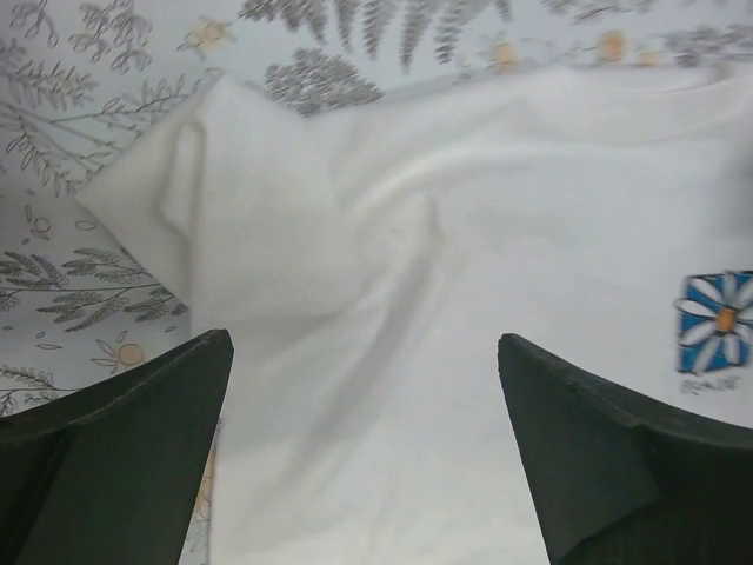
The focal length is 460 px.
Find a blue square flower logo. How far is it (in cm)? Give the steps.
Pixel: (714, 306)
Edges: (713, 274), (717, 370)
Apparent size = √((717 − 713)² + (370 − 274)²) = 96 px
Actual size ≈ 6.9 cm
Distance from the camera = focal length × actual size ÷ apparent size = 460 × 6.9 ÷ 96 = 33.1 cm
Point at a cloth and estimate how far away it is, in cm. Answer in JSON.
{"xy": [558, 206], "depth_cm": 26.9}
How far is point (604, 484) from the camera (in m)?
0.084
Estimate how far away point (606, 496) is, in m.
0.083
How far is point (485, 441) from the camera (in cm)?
27.5
